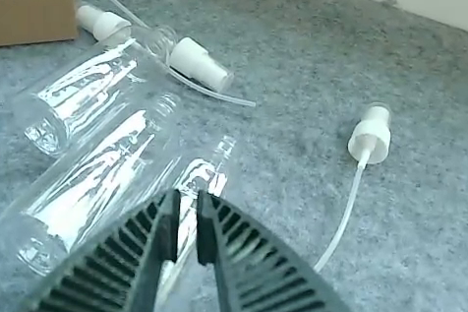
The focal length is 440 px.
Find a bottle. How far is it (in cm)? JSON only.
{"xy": [60, 108], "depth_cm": 22.3}
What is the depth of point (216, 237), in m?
0.109
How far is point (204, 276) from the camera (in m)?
0.204
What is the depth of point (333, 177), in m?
0.259
